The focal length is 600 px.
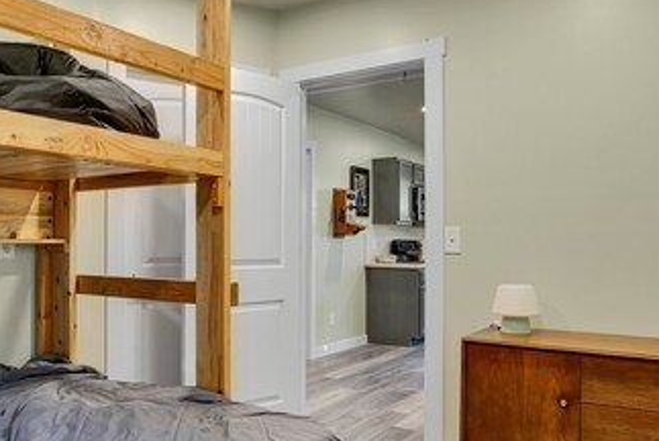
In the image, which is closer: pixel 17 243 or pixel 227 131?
pixel 227 131

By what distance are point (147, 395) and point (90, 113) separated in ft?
3.11

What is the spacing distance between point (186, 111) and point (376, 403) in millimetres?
2537

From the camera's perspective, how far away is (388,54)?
3.27 m

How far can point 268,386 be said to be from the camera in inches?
128

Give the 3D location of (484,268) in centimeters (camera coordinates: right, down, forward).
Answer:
(73, 24, 300)

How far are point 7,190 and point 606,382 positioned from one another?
247cm

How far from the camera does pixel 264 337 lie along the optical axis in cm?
323

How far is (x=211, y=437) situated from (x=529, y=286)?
5.49ft

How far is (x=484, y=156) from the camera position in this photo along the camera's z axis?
3036mm

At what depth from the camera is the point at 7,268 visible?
97.9 inches

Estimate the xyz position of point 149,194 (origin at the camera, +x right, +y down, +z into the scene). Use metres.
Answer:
(-0.95, -0.13, 3.05)

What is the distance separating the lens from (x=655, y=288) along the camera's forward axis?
2654 millimetres

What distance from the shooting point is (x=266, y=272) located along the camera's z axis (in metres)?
3.26

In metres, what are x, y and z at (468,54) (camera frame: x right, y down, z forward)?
(0.67, -0.83, 3.09)

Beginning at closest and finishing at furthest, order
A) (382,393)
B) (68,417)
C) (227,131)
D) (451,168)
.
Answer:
(68,417), (227,131), (451,168), (382,393)

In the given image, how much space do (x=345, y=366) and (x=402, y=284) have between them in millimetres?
1482

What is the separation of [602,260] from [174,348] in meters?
2.12

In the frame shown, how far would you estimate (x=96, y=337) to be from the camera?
2.81m

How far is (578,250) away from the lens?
9.23 ft

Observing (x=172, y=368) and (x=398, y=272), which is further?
(x=398, y=272)

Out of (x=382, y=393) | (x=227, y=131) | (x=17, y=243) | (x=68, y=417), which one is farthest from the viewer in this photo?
(x=382, y=393)
